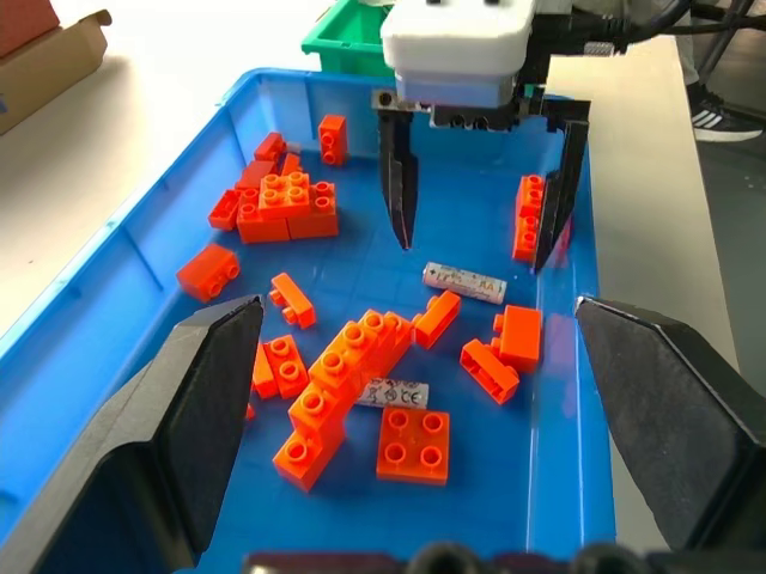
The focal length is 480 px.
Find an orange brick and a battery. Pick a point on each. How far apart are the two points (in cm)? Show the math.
Orange brick: pixel (413, 447), depth ≈ 20.4 cm
Battery: pixel (469, 284), depth ≈ 26.2 cm
Gap across the image ≈ 7.9 cm
Depth gap = 26.2 − 20.4 = 5.8 cm
Straight-line distance = √(gap across the image² + depth gap²) = √(7.9² + 5.8²) = 9.8 cm
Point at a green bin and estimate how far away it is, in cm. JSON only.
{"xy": [341, 53], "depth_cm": 32.6}
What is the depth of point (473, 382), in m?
0.234
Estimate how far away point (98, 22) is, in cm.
46.9
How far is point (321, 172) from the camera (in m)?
0.346
